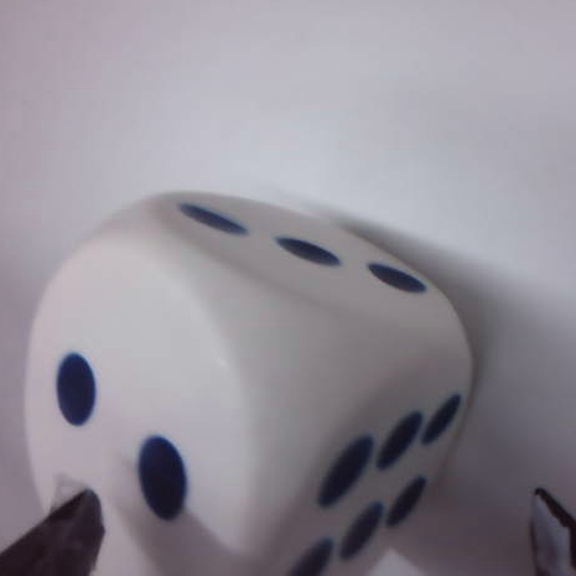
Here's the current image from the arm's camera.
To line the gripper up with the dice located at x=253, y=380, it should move 12 millimetres left and 12 millimetres up.
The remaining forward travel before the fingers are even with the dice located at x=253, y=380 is 15 millimetres.
